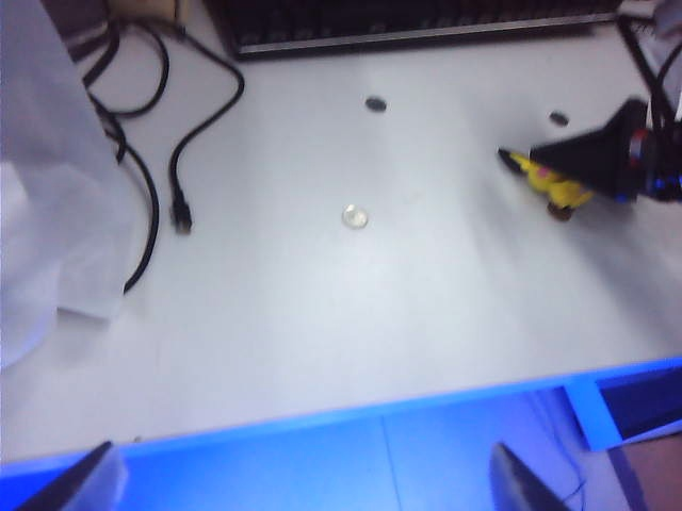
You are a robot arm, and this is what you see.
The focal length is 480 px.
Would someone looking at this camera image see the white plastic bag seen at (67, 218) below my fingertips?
no

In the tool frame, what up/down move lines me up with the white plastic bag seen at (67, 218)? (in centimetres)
3.5 centimetres down

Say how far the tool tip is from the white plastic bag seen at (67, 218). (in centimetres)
24.2 centimetres

